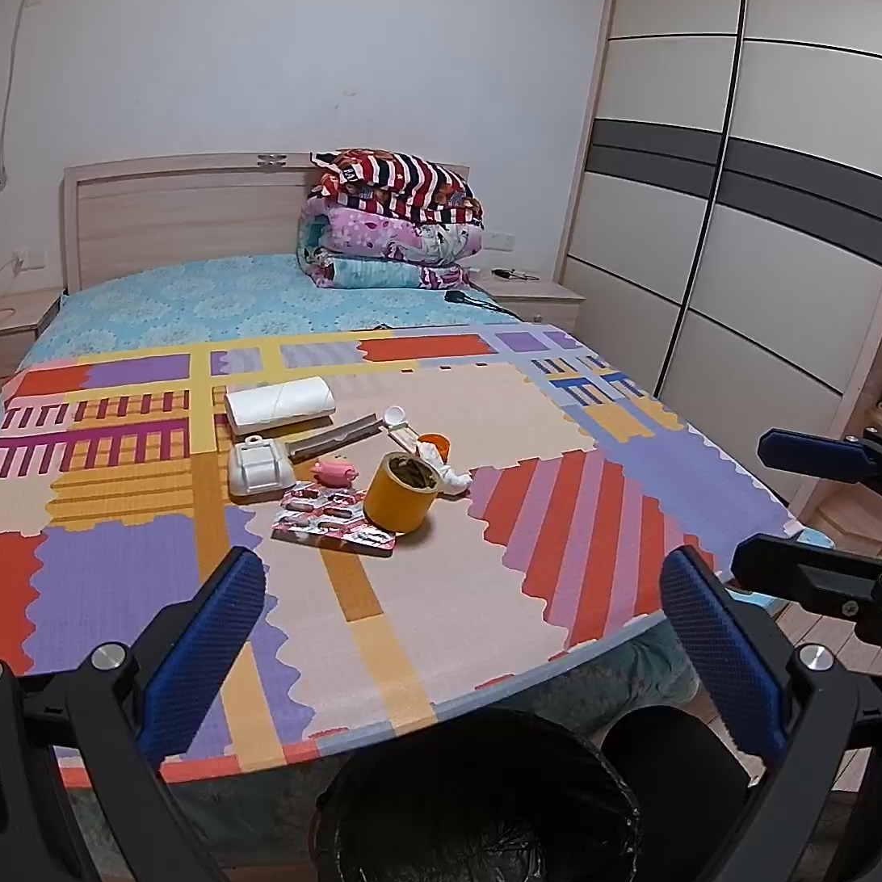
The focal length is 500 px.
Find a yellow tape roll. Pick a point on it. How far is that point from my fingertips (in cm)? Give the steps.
Where the fingertips would meet: at (463, 544), depth ≈ 13.1 cm
Yellow tape roll: at (399, 499), depth ≈ 34.1 cm
Forward = object depth − fingertip depth = 34.1 − 13.1 = 21.0 cm
Right of the fingertips ≈ -4.5 cm
Down from the fingertips ≈ 2.4 cm
Total distance = √(forward² + right² + down²) = √(21.0² + (-4.5)² + 2.4²) = 21.6 cm
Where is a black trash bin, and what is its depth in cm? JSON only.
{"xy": [493, 809], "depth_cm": 38.5}
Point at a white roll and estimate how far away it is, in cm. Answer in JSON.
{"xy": [296, 401], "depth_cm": 44.0}
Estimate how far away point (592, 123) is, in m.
2.222
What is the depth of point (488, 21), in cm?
174.4
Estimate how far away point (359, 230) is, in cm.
161.1
